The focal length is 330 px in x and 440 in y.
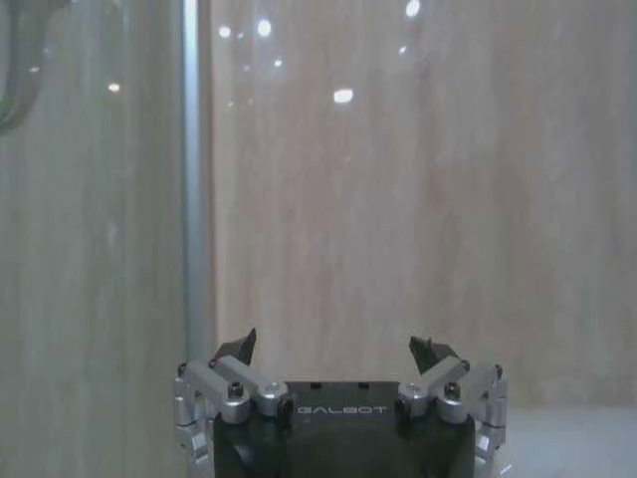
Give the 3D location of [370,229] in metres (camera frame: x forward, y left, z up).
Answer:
(0.511, -0.082, 0.021)

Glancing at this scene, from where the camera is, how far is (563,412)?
0.372m

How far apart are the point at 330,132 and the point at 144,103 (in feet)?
1.061

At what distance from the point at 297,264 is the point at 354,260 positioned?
3.60 inches

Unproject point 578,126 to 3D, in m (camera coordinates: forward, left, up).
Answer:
(0.486, -0.396, 0.138)

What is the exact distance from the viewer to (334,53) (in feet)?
1.789

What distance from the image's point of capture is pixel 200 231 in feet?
1.700

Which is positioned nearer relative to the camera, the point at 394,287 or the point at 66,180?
the point at 394,287

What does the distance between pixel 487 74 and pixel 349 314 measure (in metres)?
0.359

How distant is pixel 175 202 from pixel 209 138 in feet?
0.341

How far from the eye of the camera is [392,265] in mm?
502

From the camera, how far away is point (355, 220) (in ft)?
1.690

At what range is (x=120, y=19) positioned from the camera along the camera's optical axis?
58.2cm

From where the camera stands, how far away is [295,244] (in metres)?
0.523

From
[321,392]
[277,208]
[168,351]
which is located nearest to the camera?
[321,392]

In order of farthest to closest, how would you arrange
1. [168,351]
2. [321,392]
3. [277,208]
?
1. [277,208]
2. [168,351]
3. [321,392]

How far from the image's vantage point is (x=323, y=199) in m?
0.524

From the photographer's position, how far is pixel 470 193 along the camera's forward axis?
1.637 feet

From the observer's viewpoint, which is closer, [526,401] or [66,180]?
[526,401]

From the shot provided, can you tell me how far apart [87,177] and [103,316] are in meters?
0.188

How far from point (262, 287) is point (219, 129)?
22.0 centimetres

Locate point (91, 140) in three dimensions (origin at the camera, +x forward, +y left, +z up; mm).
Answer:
(575, 401, 142)
